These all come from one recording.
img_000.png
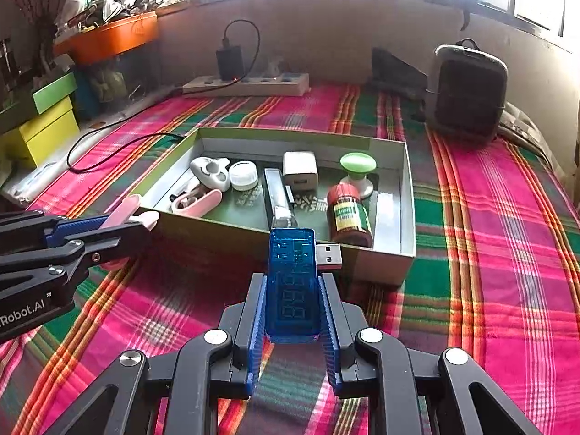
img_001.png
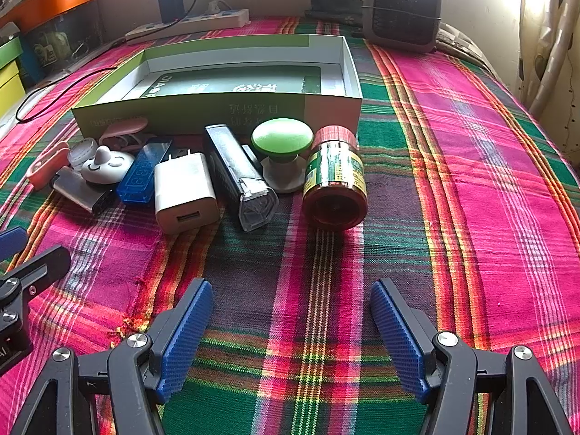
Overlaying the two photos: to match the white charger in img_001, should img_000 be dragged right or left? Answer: left
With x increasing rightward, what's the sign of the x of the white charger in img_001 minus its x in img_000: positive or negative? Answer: negative
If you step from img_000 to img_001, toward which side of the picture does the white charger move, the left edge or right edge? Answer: left edge
